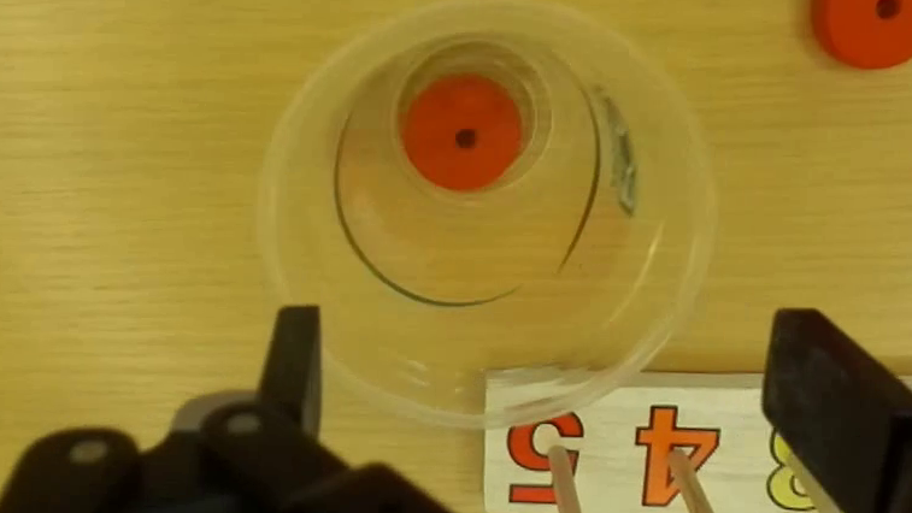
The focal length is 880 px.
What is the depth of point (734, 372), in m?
0.311
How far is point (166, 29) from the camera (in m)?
0.282
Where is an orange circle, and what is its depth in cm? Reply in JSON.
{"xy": [437, 121], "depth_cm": 25.4}
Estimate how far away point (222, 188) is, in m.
0.298
